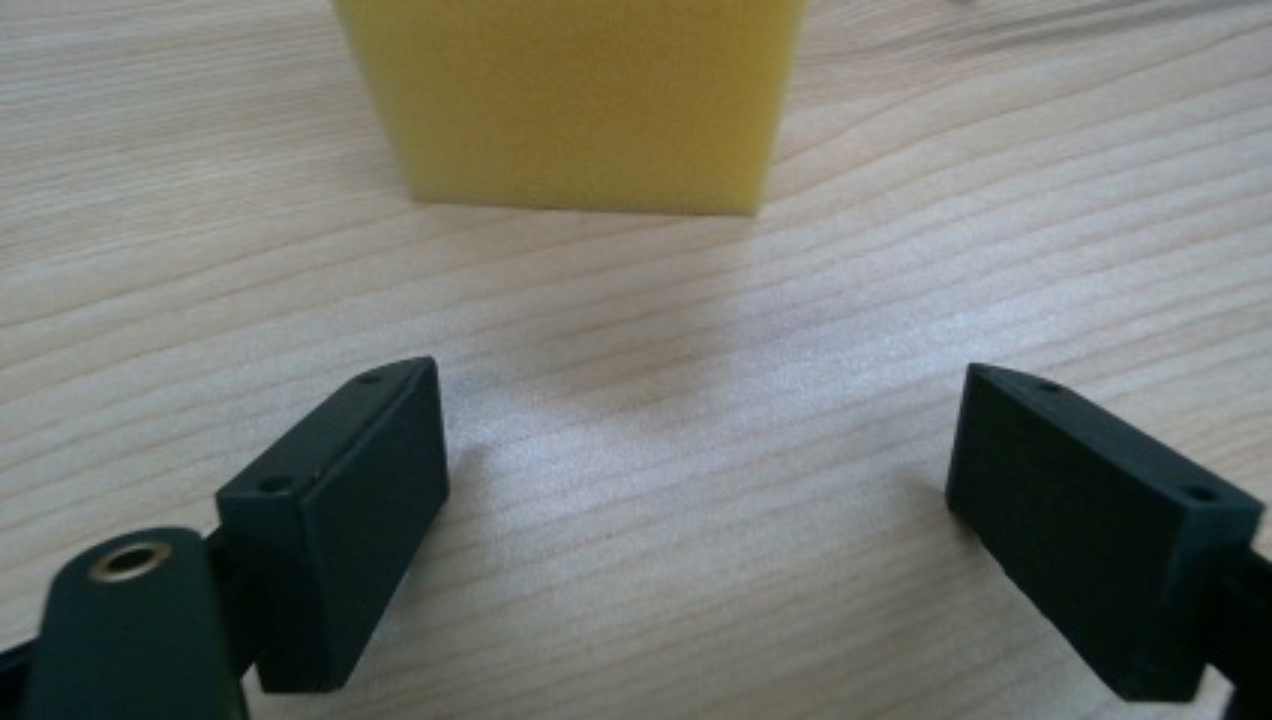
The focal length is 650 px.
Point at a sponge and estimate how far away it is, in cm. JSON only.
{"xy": [580, 97], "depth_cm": 10.6}
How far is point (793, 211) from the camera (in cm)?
13.0
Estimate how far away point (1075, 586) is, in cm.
7.1
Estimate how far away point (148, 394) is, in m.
0.11
